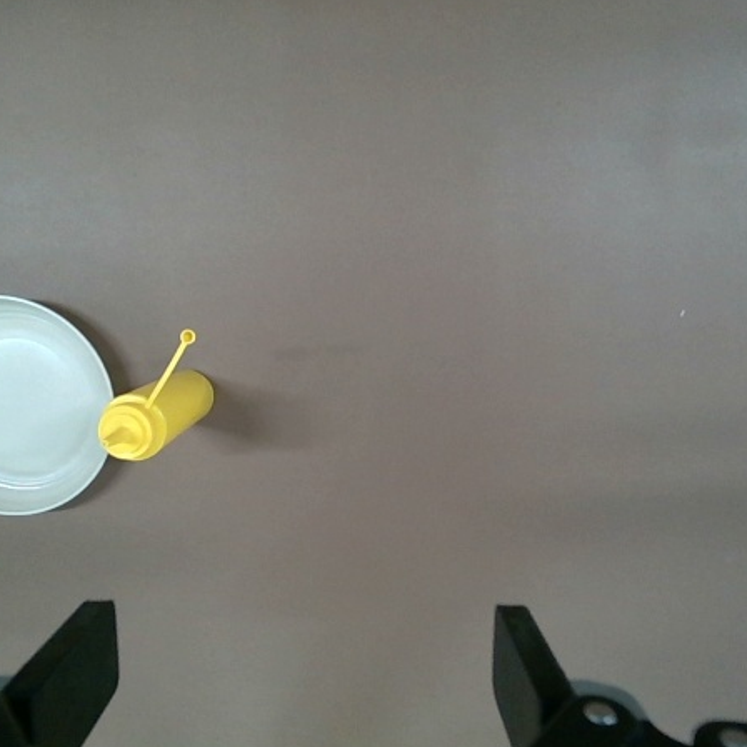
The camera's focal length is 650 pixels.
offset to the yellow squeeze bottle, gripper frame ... 13 centimeters left; 0 centimeters up; 27 centimeters forward
